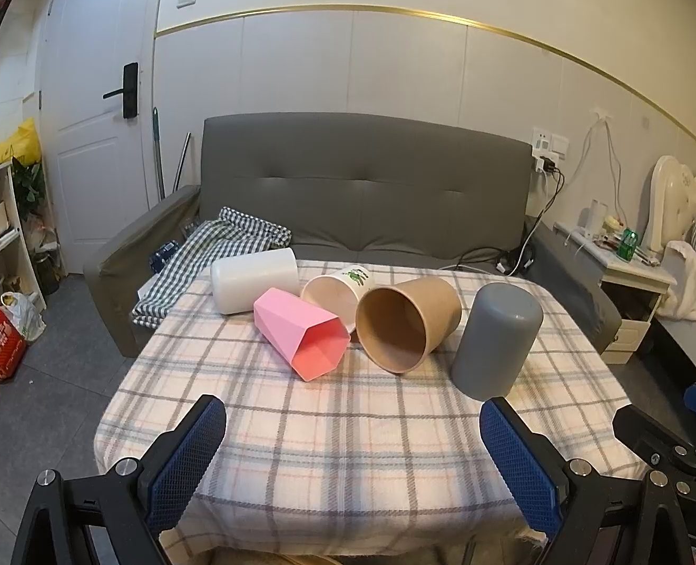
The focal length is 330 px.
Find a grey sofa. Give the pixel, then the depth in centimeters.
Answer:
(364,179), 101.4 centimeters

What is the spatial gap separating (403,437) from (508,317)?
0.135m

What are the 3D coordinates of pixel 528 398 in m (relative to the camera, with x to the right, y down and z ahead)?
(0.191, 0.119, 0.287)

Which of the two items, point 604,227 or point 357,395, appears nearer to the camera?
point 357,395

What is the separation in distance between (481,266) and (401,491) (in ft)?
3.078

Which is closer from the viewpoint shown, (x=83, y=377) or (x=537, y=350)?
(x=537, y=350)

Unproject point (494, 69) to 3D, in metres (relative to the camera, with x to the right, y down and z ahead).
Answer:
(0.516, -0.778, 0.894)

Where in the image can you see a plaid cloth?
[342, 437]

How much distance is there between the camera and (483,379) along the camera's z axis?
0.910 feet

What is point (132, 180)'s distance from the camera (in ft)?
3.868

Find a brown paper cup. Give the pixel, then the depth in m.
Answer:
(405, 322), 0.360 m

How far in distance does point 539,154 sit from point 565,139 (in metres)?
0.172

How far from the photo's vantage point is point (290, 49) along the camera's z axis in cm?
92.2

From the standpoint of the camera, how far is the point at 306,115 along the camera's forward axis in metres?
0.959

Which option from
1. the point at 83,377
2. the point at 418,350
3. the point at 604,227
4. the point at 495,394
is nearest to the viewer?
the point at 495,394

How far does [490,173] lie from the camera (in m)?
0.969

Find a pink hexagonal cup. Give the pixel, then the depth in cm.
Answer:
(301, 332), 27.5 cm

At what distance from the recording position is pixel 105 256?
679 mm

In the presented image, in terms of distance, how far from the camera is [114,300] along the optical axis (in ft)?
2.286

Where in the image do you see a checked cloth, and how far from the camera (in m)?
(216, 248), 0.882 m

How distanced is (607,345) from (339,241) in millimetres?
880

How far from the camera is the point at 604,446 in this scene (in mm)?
221

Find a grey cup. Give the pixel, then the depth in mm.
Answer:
(497,339), 256 mm
